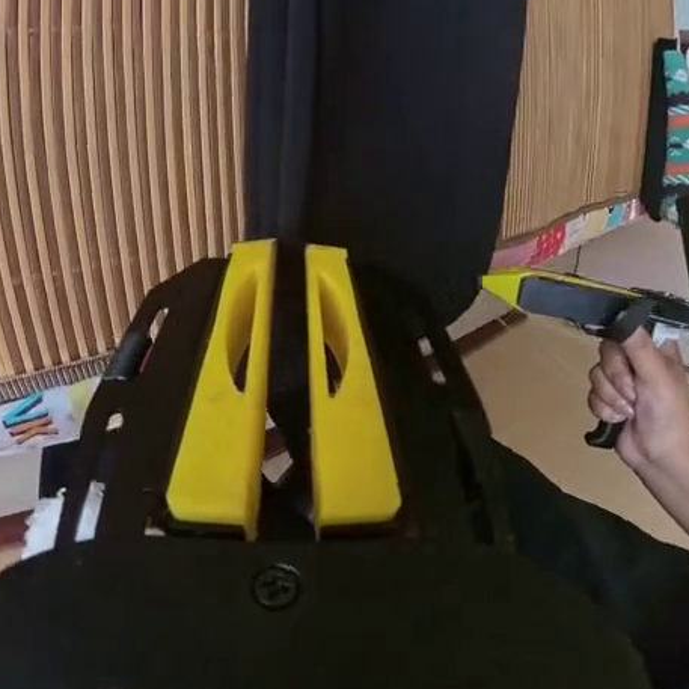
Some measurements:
**Along the camera's optical axis, how much farther is pixel (x=629, y=64) than pixel (x=9, y=243)? Use a full sentence.**
Pixel (x=629, y=64) is more remote from the camera than pixel (x=9, y=243) by 332 mm.

**In this picture, how far from the camera is pixel (x=187, y=107)? Tell me briefly.**
By my estimate, pixel (x=187, y=107) is 140 mm from the camera.

**Distance between pixel (x=89, y=353) and pixel (x=629, y=64) please
Tell me briefly.**
Pixel (x=89, y=353) and pixel (x=629, y=64) are 726 mm apart.

**If I drew a straight line from pixel (x=9, y=243) to pixel (x=11, y=228), how long would it be? Tell me briefly.**
The Euclidean distance from pixel (x=9, y=243) to pixel (x=11, y=228) measures 6 mm.

**Estimate, in the real 3D scene, the distance from pixel (x=187, y=107) to pixel (x=168, y=8). Tell me briefly.**
From pixel (x=187, y=107) to pixel (x=168, y=8) it is 41 mm.

**For pixel (x=89, y=353) and pixel (x=116, y=2), how much farther from the camera is the first? Use a full sentence.**
Behind pixel (x=116, y=2), at a greater camera distance, sits pixel (x=89, y=353), by 53 mm.

**Estimate depth: pixel (x=168, y=8). Tell me briefly.**
Pixel (x=168, y=8) is at a depth of 115 mm.

